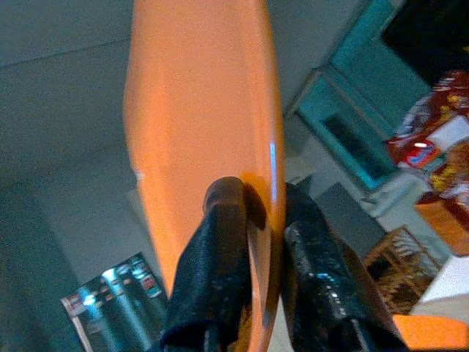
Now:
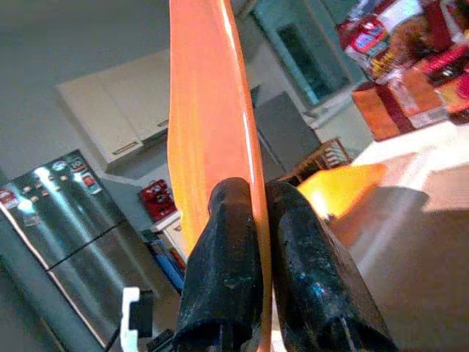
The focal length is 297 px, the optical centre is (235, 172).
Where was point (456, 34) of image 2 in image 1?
out of view
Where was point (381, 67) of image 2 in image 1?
[443, 182]
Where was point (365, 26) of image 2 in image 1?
[415, 144]
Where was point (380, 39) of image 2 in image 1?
[435, 156]
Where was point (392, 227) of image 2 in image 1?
out of view
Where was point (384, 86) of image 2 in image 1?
[451, 200]
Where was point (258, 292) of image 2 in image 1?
on the gripper
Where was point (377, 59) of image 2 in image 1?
[436, 174]
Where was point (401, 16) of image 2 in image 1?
[453, 138]
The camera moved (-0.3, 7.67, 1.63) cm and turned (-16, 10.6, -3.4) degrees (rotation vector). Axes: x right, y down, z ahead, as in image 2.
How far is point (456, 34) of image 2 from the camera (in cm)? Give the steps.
In image 1: out of view, so can't triangulate
Estimated depth ~ 43.6 cm
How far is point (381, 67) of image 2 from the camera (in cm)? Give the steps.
In image 1: (443, 182)
Lens distortion: small
With the camera's turn undone = (443, 182) rotated by (16, -10.6, 3.4) degrees = (375, 111)
Disparity in y = 111 - 67 = 44 px
Pixels from centre = 111 - 172 = -61 px
Depth = (focal length * move down - pixels from centre * move ahead) / disparity = (297 * 7.67 - (-61) * 1.63) / 44 = (2277.99 - (-99.43)) / 44 = 2377.42 / 44 = 54.0 cm
